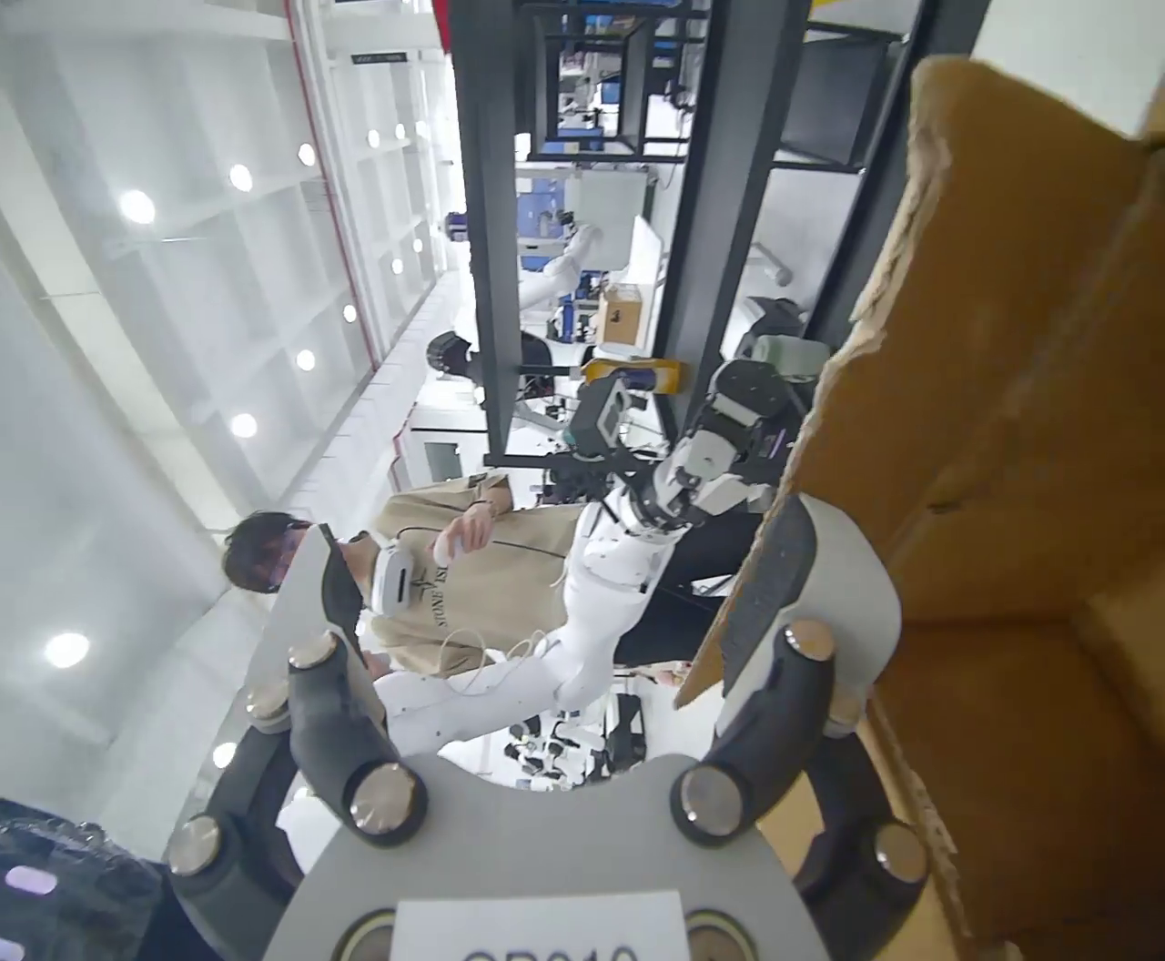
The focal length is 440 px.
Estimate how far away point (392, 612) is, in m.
0.88
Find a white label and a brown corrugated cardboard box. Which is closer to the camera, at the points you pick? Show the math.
White label: at (604, 925), depth ≈ 4.7 cm
Brown corrugated cardboard box: at (1038, 782), depth ≈ 17.9 cm
Comparison: 4.7 < 17.9
Closer: white label
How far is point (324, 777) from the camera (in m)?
0.06
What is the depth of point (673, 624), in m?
1.00
